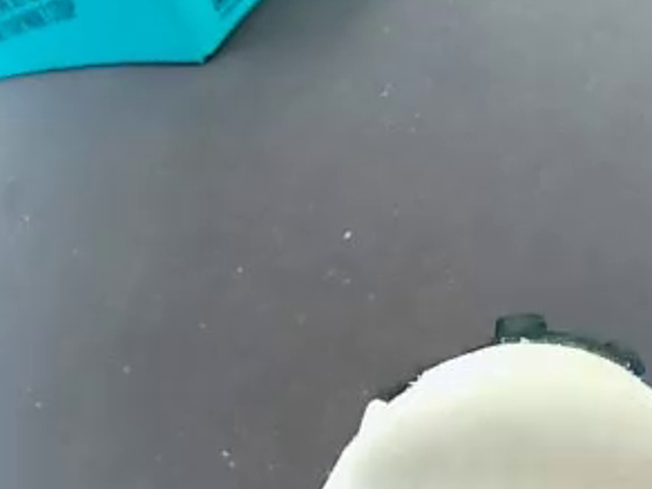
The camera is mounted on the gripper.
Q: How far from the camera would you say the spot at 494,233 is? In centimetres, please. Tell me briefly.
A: The camera is 15.0 cm from the spot at 494,233.
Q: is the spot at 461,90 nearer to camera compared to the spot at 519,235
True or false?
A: false
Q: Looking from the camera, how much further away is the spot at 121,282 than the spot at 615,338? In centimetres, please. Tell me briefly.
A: 6.3 cm behind.
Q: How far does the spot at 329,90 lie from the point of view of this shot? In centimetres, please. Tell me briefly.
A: Roughly 19.5 cm from the viewpoint.
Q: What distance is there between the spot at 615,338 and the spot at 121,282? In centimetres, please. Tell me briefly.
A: That's roughly 18.9 cm.
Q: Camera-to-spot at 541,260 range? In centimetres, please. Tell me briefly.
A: The spot at 541,260 sits about 14.1 cm away.
